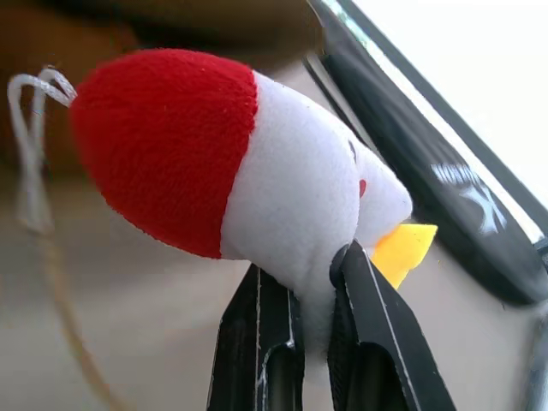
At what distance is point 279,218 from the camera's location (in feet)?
0.214

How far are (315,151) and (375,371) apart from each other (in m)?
0.042

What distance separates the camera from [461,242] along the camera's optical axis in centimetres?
42.1

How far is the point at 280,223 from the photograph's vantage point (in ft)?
0.214

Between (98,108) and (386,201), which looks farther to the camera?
(386,201)

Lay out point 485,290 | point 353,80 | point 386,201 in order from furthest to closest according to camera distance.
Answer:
point 353,80 → point 485,290 → point 386,201

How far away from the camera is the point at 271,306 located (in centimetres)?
6.2

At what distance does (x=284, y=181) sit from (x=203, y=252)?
0.081 ft

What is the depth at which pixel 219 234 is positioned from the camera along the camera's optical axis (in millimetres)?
69

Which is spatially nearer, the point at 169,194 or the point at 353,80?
the point at 169,194

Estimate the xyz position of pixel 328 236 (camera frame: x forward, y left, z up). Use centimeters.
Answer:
(6.6, -1.1, -0.6)

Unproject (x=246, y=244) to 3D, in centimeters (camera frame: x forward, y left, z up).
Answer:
(6.8, 0.5, -0.8)

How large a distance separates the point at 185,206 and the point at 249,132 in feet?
0.063

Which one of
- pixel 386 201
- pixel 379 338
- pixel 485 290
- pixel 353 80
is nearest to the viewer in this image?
pixel 379 338

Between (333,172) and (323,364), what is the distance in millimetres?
41

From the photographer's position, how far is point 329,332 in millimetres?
70

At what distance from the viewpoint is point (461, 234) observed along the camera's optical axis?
16.65 inches

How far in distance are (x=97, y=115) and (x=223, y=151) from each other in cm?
2.6

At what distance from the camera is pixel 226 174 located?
65mm

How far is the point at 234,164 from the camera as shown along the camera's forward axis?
0.214 feet

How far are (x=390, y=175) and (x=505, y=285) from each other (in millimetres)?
379

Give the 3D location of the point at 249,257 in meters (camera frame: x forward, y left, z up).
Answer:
(0.069, 0.004, -0.011)

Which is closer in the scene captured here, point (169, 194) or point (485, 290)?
point (169, 194)
